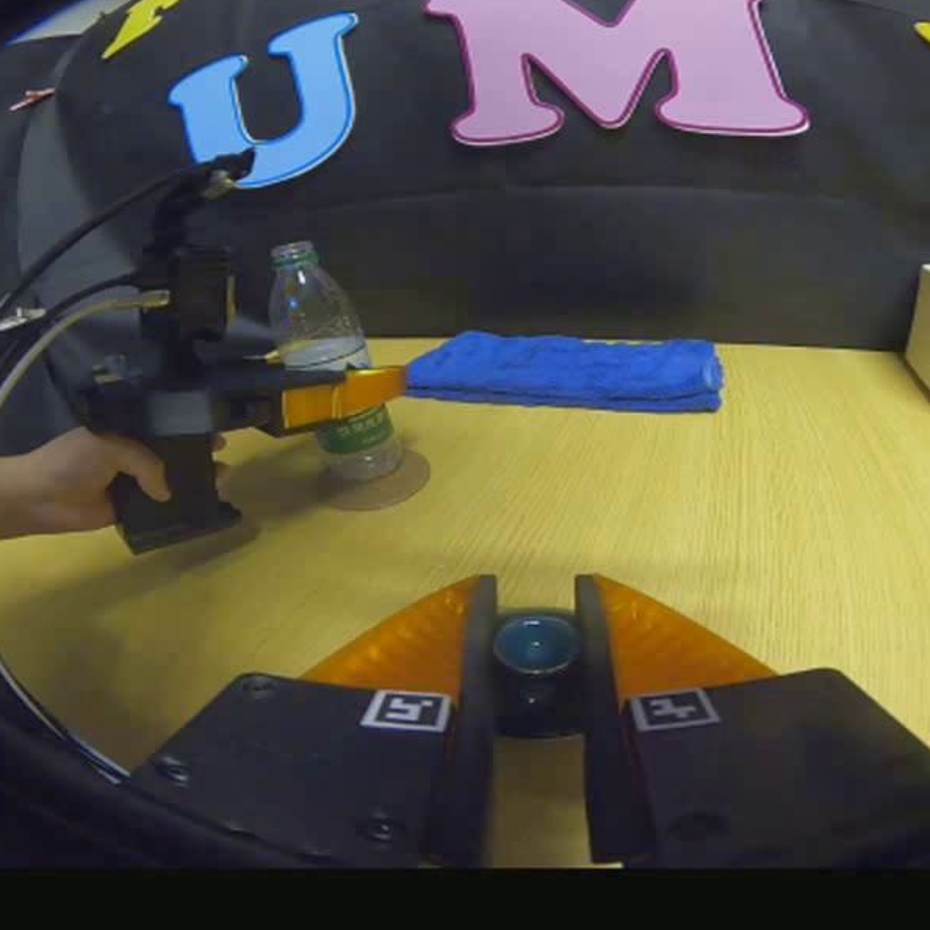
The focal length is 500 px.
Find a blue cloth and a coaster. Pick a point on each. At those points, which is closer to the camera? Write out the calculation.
Blue cloth: pixel (486, 368), depth ≈ 57.1 cm
Coaster: pixel (353, 497), depth ≈ 38.6 cm
Depths: 38.6 < 57.1
Closer to the camera: coaster
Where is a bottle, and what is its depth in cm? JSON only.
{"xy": [312, 313], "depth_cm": 31.1}
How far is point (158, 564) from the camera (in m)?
0.301
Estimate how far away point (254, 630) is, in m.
0.251
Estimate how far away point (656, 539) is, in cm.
32.0
